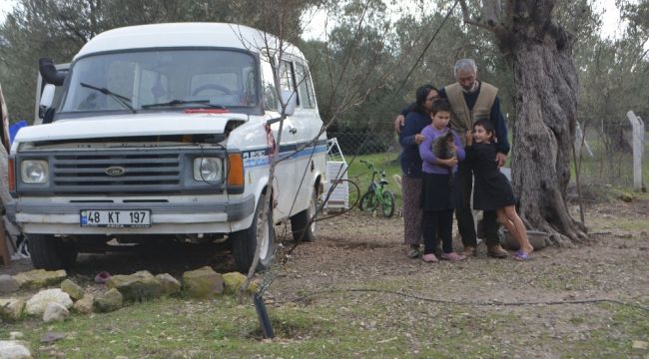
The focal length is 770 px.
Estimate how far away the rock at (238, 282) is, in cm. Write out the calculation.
Endpoints: (223, 282), (257, 283)
True size ≈ 25.6 cm
Size in the image = √((257 − 223)² + (283 − 282)²) = 34 px
Depth = focal length × true size / size in the image = 770 × 25.6 / 34 = 579.8 cm
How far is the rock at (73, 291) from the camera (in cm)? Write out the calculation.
Endpoints: (63, 280), (81, 298)
True size ≈ 18.5 cm
Size in the image = √((81 − 63)² + (298 − 280)²) = 25 px
Depth = focal length × true size / size in the image = 770 × 18.5 / 25 = 569.8 cm
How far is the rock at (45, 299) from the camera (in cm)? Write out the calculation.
Endpoints: (24, 310), (71, 298)
True size ≈ 33.2 cm
Size in the image = √((71 − 24)² + (310 − 298)²) = 49 px
Depth = focal length × true size / size in the image = 770 × 33.2 / 49 = 521.7 cm
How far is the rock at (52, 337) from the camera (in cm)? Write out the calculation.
Endpoints: (40, 339), (64, 336)
True size ≈ 14.8 cm
Size in the image = √((64 − 40)² + (339 − 336)²) = 24 px
Depth = focal length × true size / size in the image = 770 × 14.8 / 24 = 474.8 cm
